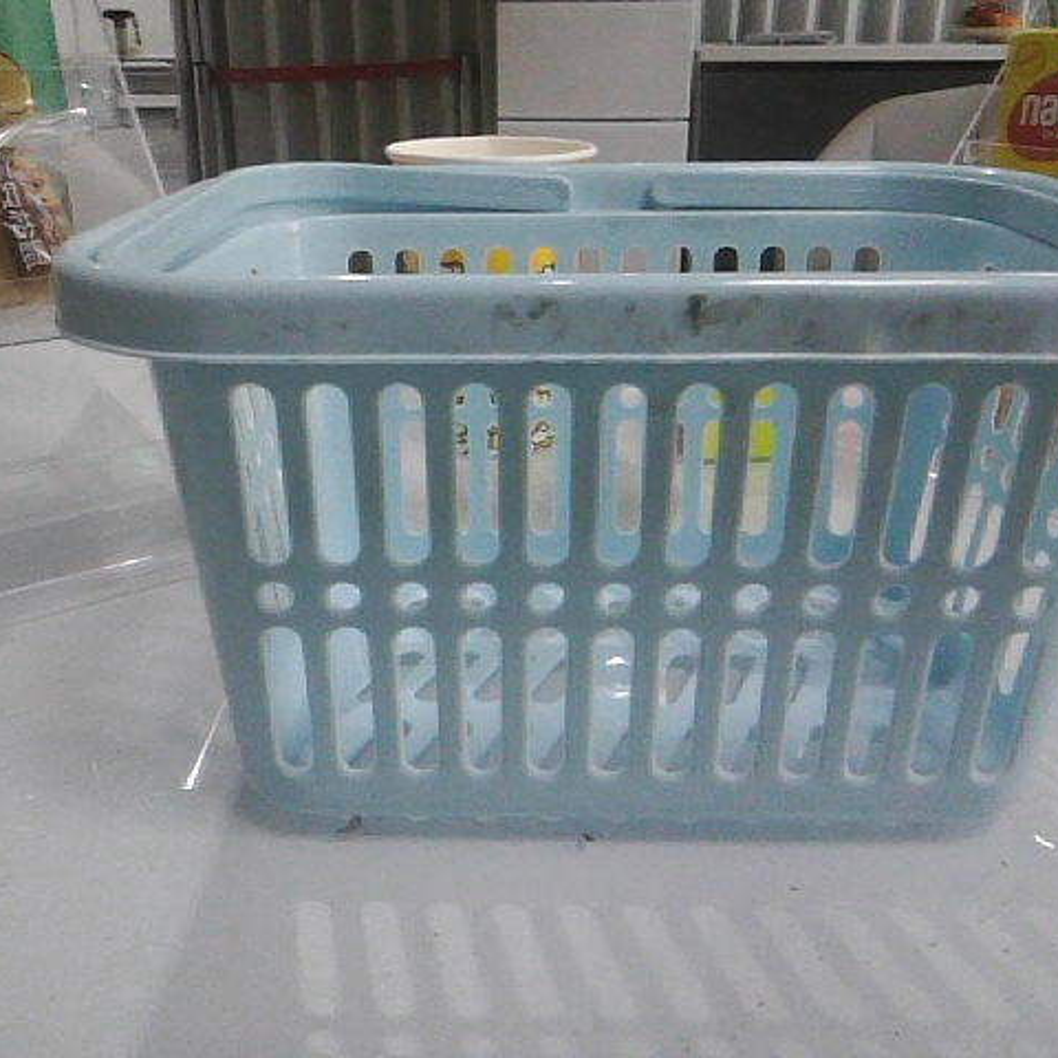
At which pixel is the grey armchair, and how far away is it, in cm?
(944, 122), 163.9 cm
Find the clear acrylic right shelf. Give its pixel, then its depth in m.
(986, 126), 0.656 m
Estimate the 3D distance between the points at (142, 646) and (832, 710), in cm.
28.4
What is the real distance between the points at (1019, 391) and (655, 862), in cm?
17.4
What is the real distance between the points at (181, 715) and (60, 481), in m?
0.273
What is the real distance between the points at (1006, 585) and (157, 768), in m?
0.282
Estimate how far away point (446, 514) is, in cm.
29.2
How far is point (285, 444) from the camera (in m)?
0.282
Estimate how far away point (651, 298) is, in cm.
24.4
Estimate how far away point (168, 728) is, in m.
0.401
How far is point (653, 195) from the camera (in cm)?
45.0
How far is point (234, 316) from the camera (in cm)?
24.7
